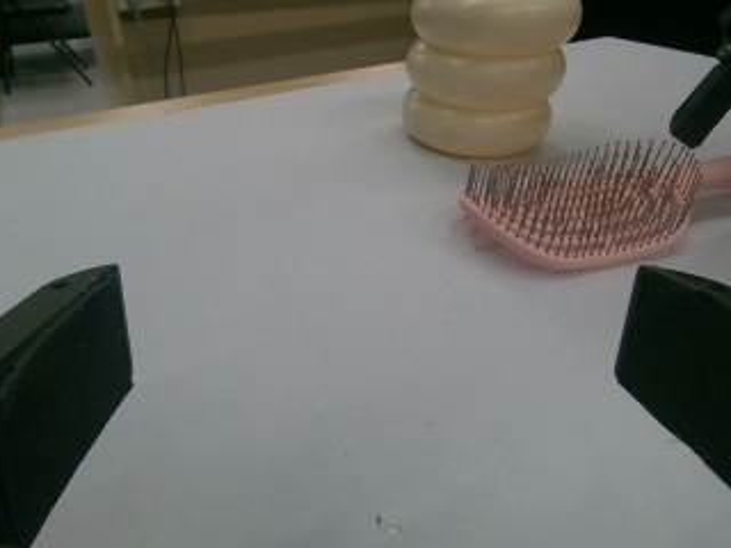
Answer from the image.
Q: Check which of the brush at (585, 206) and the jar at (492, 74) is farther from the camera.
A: the jar
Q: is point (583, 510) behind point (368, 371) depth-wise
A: nope
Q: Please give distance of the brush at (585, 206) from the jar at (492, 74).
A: about 0.102 m
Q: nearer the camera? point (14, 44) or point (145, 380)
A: point (145, 380)
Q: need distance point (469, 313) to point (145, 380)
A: about 0.131 m
